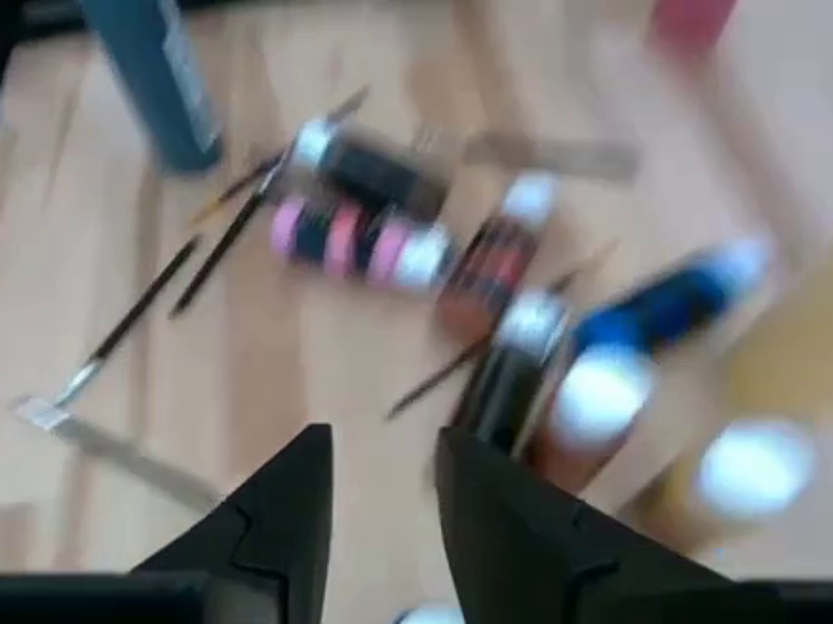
Distance from the jaw tips to the dark-red bottle at (499,255) along the approach axis?
approx. 23.0 centimeters

camera to the pink bottle at (356,236) distance pls
approx. 34.4 centimeters

Say whether the arm needs to shift left or right to align with the dark-red bottle at (499,255).
right

Is the robot's tool lined up with the pink bottle at (356,236), allowing 3 centimeters of error? True or false?
true

